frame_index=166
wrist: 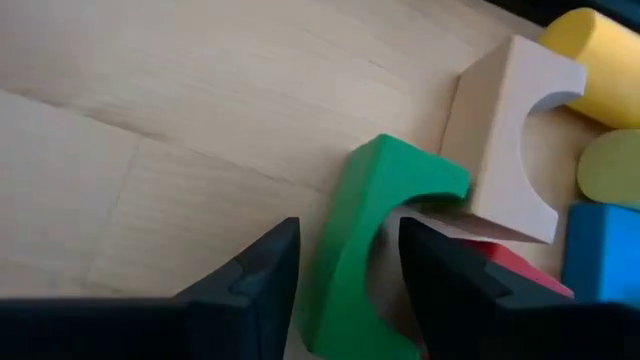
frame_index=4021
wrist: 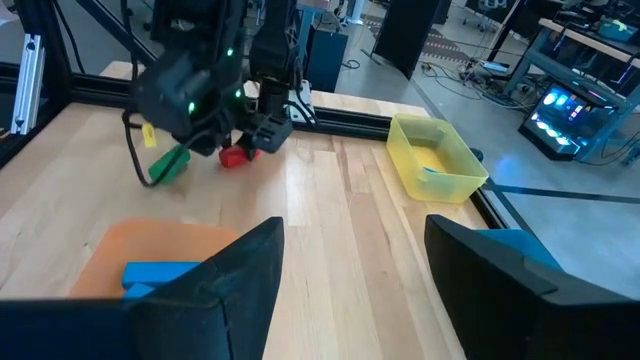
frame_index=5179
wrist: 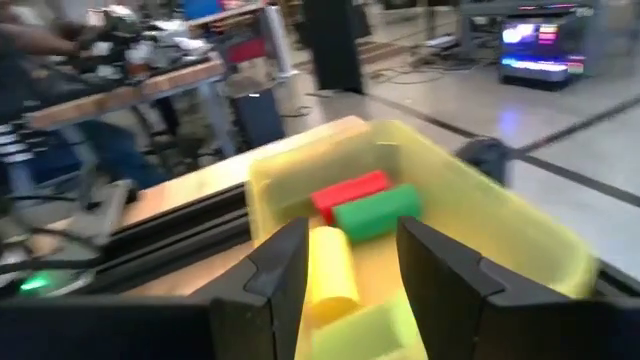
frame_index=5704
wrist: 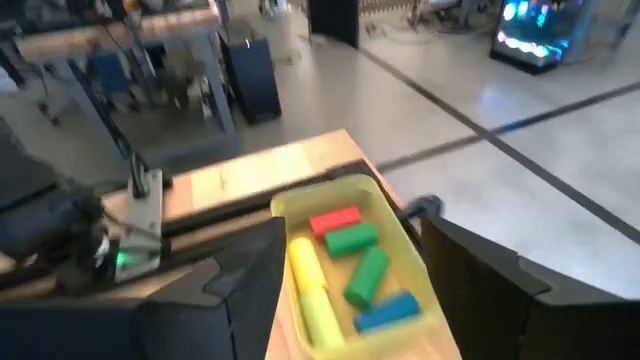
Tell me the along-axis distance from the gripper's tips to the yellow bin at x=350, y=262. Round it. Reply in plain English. Approximately 22 cm.
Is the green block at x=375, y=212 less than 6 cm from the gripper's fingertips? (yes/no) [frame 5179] No.
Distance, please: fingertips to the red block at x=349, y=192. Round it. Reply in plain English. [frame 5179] 15 cm.
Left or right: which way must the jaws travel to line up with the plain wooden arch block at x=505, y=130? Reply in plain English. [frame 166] It's right for the plain wooden arch block at x=505, y=130.
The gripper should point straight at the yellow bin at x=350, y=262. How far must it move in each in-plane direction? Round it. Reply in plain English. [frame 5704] Shift 3 cm right and 17 cm down.
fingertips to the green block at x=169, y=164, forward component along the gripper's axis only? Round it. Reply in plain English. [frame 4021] 33 cm or so.
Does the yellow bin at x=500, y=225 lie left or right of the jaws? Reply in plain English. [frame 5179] Right, judging by the image.
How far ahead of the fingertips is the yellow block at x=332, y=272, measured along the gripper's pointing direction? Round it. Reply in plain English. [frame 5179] Looks like 6 cm.
